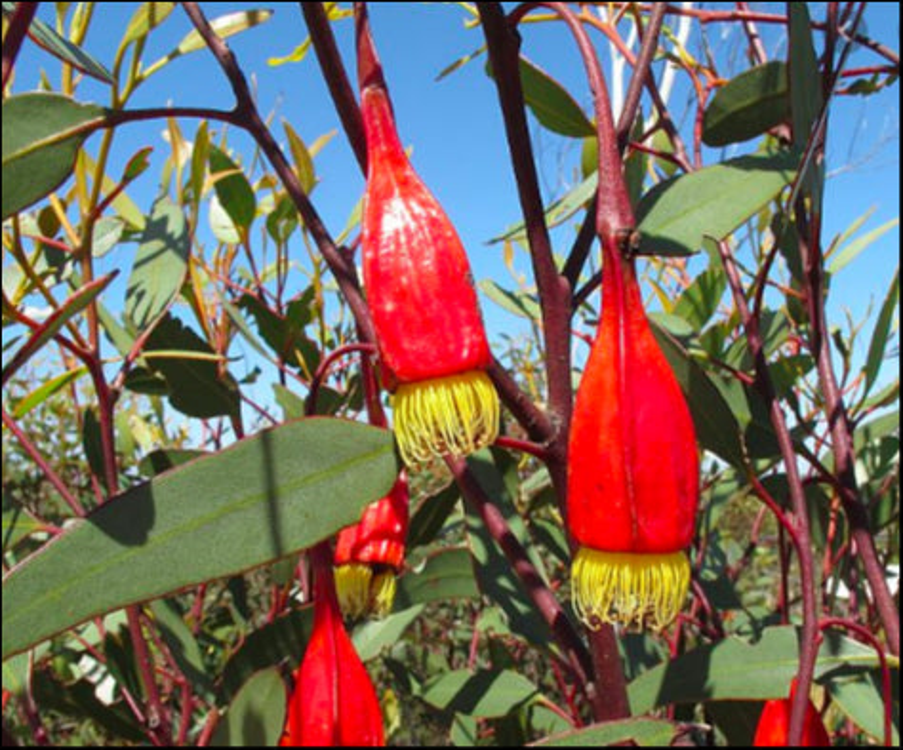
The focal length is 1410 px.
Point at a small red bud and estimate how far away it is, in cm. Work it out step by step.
Pixel: (332, 684)
Opposite edges: (322, 566), (336, 747)
Size in pixels = √((336 − 322)² + (747 − 566)²) = 182 px
Real size ≈ 3.0 cm
Depth = focal length × real size ÷ size in pixels = 1410 × 3.0 ÷ 182 = 23.2 cm
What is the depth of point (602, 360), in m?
0.209
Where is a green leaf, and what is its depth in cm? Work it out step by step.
Pixel: (743, 669)
Opposite edges: (629, 690), (871, 650)
Size in pixels = √((871 − 629)² + (690 − 650)²) = 245 px
Real size ≈ 4.9 cm
Depth = focal length × real size ÷ size in pixels = 1410 × 4.9 ÷ 245 = 28.2 cm
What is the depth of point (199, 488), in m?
0.211
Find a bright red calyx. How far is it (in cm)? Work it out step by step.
Pixel: (629, 469)
Opposite edges: (610, 240), (633, 625)
Size in pixels = √((633 − 610)² + (625 − 240)²) = 386 px
Real size ≈ 5.7 cm
Depth = focal length × real size ÷ size in pixels = 1410 × 5.7 ÷ 386 = 20.8 cm
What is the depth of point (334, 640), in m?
0.244
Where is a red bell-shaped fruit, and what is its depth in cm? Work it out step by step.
Pixel: (420, 294)
Opposite edges: (359, 16), (454, 453)
Size in pixels = √((454 − 359)² + (453 − 16)²) = 447 px
Real size ≈ 6.9 cm
Depth = focal length × real size ÷ size in pixels = 1410 × 6.9 ÷ 447 = 21.8 cm
